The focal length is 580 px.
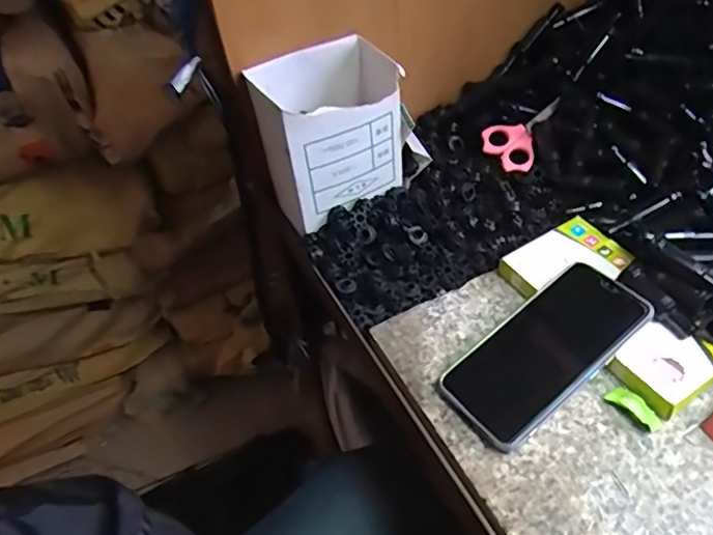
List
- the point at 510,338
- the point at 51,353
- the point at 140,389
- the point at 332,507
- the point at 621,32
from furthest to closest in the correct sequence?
the point at 140,389 → the point at 51,353 → the point at 621,32 → the point at 332,507 → the point at 510,338

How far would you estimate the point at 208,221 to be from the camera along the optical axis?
109.9 centimetres

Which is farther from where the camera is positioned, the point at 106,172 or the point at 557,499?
the point at 106,172

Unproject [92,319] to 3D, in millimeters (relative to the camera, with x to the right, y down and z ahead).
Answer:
(-542, 108, 1224)

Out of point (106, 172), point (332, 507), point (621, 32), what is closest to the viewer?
point (332, 507)

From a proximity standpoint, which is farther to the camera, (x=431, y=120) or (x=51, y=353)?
(x=51, y=353)

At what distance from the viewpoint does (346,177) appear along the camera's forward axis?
1.812 ft

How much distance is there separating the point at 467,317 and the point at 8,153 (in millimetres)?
745

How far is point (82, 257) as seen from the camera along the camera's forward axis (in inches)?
41.93

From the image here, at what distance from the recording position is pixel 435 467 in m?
0.482

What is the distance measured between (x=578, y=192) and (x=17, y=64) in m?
0.792

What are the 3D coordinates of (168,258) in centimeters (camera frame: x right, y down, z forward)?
(-35.6, -1.7, 112.0)

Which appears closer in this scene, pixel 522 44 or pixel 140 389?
pixel 522 44

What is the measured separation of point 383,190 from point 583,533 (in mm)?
361

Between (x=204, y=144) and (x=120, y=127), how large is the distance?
13.4 centimetres

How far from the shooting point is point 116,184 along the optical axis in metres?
1.002

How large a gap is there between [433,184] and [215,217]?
618 mm

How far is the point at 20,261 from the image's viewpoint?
1.034 meters

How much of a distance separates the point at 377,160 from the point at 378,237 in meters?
0.077

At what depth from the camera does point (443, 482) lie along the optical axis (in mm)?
472

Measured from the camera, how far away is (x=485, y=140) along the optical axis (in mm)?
610

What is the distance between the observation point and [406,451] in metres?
0.509

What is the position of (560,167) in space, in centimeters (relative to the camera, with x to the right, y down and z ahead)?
(20.9, -10.3, 58.1)
